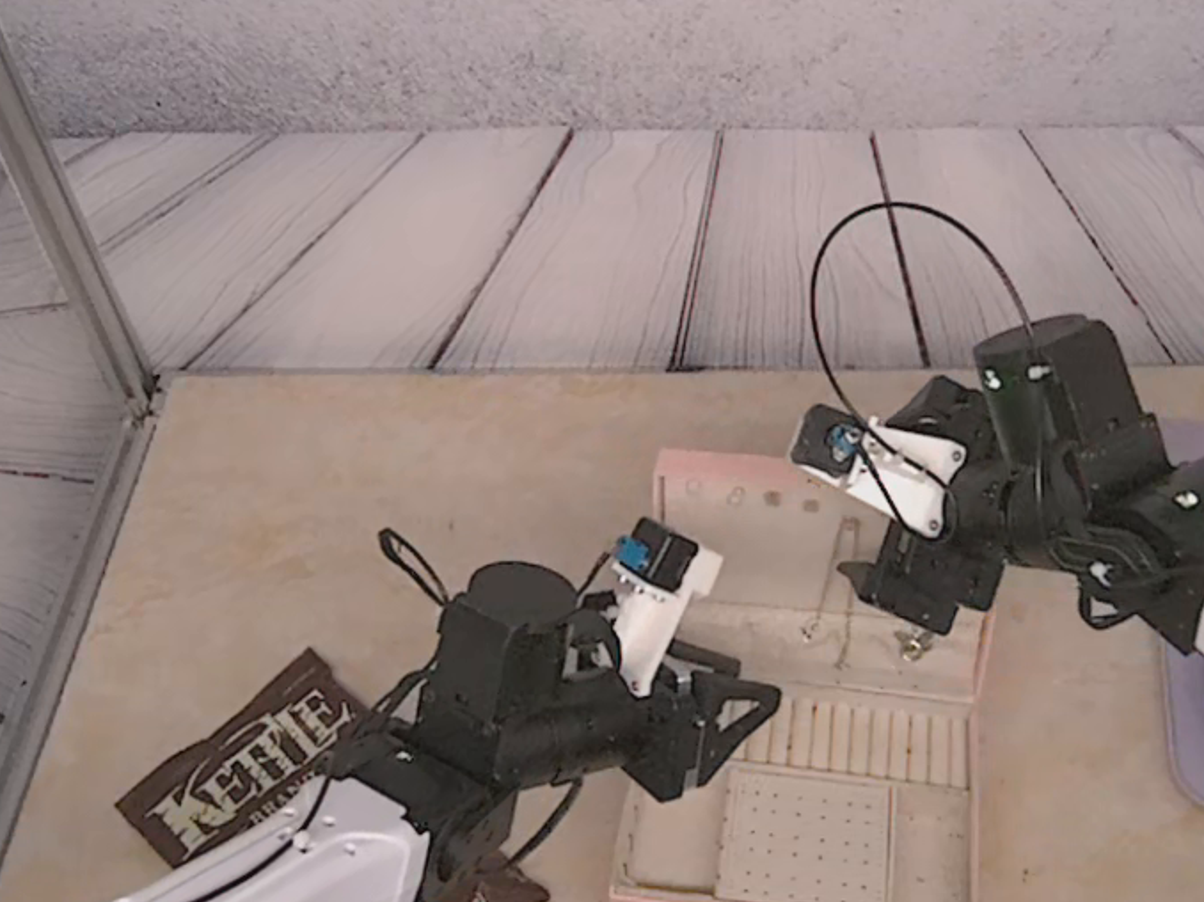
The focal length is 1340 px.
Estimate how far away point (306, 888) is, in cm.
54.8
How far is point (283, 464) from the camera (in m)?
1.194
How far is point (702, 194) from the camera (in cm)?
112.1
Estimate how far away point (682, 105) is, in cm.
106.0
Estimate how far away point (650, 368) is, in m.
1.269
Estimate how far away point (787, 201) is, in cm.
113.2
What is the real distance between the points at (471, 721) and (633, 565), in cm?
12.5
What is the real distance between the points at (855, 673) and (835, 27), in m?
0.484
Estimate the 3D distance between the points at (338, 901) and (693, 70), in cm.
69.7
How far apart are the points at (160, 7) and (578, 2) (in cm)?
31.1
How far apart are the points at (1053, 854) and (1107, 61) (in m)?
0.595
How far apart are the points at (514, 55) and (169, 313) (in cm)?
42.2
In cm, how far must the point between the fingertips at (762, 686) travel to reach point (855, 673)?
13.5
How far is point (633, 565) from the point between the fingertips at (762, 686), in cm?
14.1
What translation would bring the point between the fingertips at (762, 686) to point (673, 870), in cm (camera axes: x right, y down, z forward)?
-5.5, 12.9, 5.6
